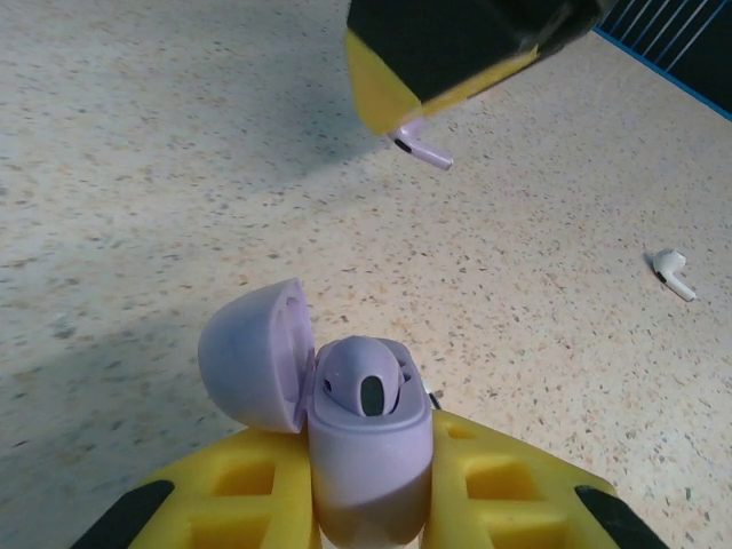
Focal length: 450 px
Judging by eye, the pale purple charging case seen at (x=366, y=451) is sixty-four millimetres from the camera.
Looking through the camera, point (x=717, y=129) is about four hundred sixty-five millimetres away.
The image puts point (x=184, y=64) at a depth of two hundred sixty-five millimetres.
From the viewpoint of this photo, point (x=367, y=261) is two hundred nine millimetres away.
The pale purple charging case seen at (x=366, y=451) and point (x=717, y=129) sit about five hundred seventy-five millimetres from each other.
